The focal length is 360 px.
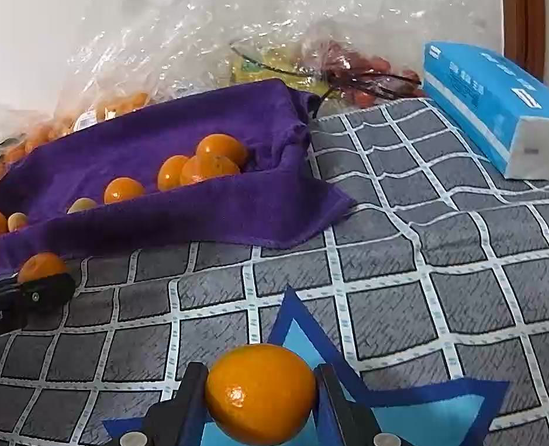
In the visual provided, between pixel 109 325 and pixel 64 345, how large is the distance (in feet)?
0.106

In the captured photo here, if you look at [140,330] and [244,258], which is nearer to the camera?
[140,330]

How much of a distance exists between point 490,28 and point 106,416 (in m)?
0.663

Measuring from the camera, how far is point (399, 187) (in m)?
0.242

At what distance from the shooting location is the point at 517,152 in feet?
0.687

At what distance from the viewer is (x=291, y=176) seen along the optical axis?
0.214 m

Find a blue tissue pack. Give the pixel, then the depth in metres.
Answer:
(502, 110), 0.209 metres

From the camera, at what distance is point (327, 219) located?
21.7 centimetres

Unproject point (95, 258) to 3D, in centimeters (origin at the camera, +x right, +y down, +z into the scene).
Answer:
(-12.8, 2.2, 23.6)

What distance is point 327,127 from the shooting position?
0.328m

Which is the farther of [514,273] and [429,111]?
[429,111]

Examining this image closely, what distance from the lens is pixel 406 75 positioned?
36.7cm

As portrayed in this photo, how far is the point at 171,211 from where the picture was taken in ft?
0.727

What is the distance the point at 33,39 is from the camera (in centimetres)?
44.1

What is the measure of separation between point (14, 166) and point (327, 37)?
1.301 ft

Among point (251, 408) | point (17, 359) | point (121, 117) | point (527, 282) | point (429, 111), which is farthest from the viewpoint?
point (121, 117)

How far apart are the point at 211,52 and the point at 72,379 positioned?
389mm

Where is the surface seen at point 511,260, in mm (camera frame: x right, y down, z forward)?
(121, 14, 155)
